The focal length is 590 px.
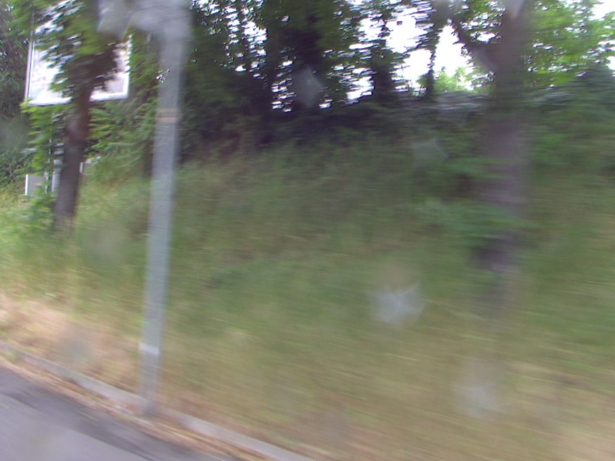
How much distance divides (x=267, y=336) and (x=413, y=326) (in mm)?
1175

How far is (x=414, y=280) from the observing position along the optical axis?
5471 millimetres

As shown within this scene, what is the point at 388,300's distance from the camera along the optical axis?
5263mm

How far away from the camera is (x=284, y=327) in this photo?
4.44m

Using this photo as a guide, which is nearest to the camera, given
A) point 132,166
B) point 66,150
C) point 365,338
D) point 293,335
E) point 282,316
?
point 365,338

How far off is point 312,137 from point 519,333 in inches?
296

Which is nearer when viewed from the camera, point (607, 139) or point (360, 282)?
point (360, 282)

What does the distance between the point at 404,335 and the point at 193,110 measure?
836 centimetres

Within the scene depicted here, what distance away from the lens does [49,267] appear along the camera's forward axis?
23.2ft

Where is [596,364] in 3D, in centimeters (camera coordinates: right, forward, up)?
(192, 400, -86)

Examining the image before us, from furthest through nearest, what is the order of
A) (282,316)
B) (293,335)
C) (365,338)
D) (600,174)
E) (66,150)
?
(66,150), (600,174), (282,316), (293,335), (365,338)

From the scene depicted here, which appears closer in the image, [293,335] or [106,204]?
[293,335]

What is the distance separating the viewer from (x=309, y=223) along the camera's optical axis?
7.86 m

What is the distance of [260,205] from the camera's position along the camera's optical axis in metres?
8.33

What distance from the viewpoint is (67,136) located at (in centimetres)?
867

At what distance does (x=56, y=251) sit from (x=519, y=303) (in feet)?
19.1

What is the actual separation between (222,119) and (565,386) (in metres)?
9.68

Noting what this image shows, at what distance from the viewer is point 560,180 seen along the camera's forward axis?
7.48m

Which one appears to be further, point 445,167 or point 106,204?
point 106,204

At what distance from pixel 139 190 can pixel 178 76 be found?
630 centimetres

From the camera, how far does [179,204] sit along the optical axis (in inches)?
363

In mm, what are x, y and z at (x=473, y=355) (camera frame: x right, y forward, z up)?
(1171, 4233, -856)

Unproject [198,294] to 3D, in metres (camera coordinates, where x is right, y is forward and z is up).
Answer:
(-1.18, 6.33, -0.66)
